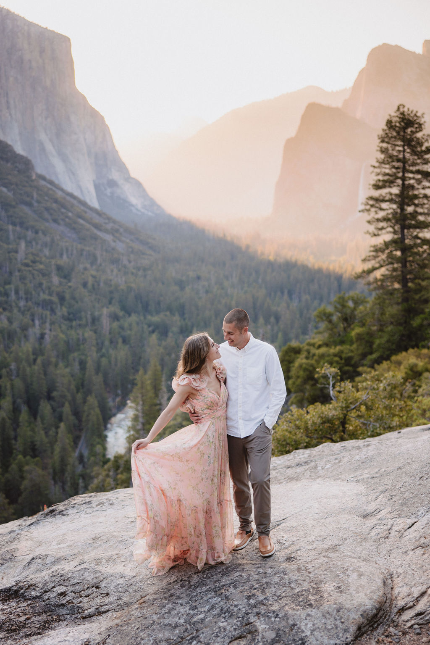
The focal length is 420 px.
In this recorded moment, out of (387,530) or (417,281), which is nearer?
(387,530)

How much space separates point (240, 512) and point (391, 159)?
78.6 ft

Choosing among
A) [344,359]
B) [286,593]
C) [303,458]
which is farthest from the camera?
[344,359]

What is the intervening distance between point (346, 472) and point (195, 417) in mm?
3736

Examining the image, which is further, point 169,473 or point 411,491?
point 411,491

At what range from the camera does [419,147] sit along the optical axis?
23.2 meters

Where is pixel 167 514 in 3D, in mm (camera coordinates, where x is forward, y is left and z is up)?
(4336, 487, -1977)

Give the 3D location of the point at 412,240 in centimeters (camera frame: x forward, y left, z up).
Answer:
(2389, -1124, 467)

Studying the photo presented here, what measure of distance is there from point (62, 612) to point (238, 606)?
73.8 inches

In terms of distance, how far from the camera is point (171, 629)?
3.49m

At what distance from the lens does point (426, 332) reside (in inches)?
939

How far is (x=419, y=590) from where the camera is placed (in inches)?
145

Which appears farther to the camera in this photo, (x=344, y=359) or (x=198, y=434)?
(x=344, y=359)

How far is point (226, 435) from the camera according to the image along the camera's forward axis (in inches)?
178

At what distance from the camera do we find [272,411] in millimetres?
4359

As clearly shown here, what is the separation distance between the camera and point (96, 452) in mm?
45094

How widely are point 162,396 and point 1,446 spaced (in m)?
18.7

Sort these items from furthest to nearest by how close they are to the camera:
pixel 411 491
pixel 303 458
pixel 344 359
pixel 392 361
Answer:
1. pixel 344 359
2. pixel 392 361
3. pixel 303 458
4. pixel 411 491

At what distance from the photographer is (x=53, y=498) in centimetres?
3912

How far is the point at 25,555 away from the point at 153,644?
3147 millimetres

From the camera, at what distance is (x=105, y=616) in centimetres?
394

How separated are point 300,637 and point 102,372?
67.2 m

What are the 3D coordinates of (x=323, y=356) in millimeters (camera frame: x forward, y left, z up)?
(29078, -7498, -2349)
